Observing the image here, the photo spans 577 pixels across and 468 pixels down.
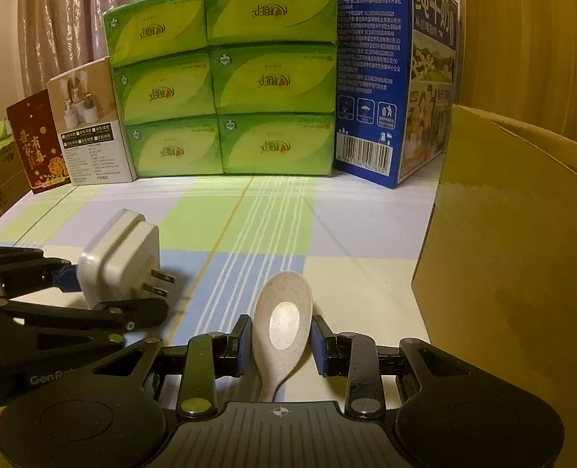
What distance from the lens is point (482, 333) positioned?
0.328 ft

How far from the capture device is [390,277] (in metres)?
0.20

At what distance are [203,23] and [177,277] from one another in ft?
0.85

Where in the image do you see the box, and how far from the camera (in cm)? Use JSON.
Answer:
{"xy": [514, 264], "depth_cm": 8.3}

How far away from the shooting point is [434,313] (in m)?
0.15

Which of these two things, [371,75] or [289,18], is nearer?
[289,18]

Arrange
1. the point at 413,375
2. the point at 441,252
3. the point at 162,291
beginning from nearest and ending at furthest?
the point at 413,375 < the point at 441,252 < the point at 162,291

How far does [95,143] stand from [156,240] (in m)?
0.27

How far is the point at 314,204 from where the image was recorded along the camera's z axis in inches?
11.45

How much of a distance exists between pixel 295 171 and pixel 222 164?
8.9cm

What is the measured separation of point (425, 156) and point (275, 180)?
0.21 metres

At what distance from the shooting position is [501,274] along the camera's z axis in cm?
9.1

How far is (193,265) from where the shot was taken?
22.0 centimetres

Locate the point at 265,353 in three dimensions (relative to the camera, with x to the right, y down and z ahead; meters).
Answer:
(-0.011, 0.058, 0.133)

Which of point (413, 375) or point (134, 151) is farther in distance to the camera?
point (134, 151)

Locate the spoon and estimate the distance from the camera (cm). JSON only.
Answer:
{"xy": [281, 326], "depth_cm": 13.9}

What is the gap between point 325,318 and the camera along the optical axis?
177 mm

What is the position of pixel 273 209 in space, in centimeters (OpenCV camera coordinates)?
(-1.5, -2.4, 28.5)

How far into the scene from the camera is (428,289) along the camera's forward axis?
164mm
